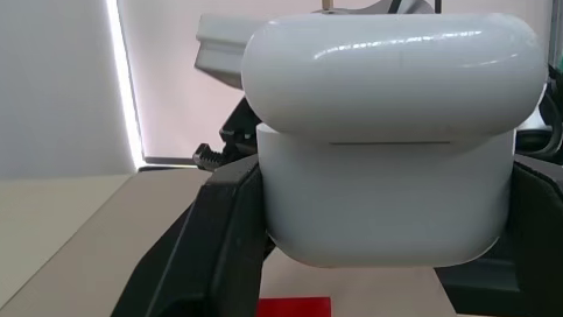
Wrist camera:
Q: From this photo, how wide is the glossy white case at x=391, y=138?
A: 4.8 centimeters
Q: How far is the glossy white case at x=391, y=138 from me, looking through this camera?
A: Looks like 7.9 centimeters.
